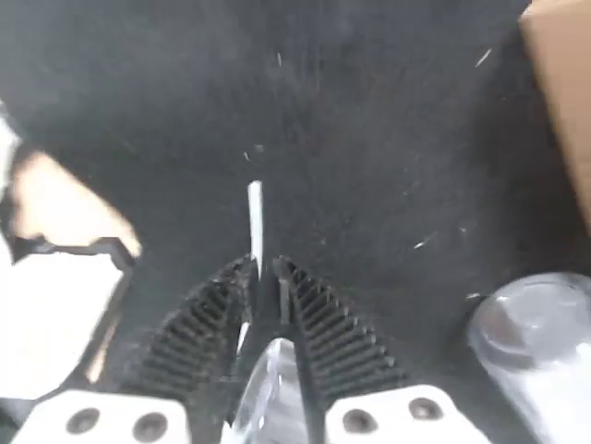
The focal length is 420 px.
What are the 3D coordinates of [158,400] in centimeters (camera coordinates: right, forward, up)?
(-2.4, 7.7, -3.4)

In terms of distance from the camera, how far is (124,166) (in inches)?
5.72

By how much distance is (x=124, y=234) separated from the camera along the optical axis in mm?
154

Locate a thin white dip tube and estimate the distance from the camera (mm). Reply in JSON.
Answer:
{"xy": [254, 215], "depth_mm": 148}

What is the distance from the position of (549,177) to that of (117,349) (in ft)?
0.564

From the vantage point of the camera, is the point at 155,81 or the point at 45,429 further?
the point at 155,81

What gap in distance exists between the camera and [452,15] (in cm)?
12.6

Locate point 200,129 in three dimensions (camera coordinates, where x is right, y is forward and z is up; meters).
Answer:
(-0.030, 0.140, 0.029)

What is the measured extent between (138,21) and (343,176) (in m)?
0.081

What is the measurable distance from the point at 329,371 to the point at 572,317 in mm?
85

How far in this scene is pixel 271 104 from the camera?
13.6 centimetres

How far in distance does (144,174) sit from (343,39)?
80mm

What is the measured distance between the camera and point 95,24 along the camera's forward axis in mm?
131

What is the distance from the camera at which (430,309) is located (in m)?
0.156

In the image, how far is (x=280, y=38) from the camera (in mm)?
130

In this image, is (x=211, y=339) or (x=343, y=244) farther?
(x=343, y=244)

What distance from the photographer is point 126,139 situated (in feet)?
0.466

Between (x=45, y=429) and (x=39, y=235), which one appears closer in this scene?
(x=45, y=429)
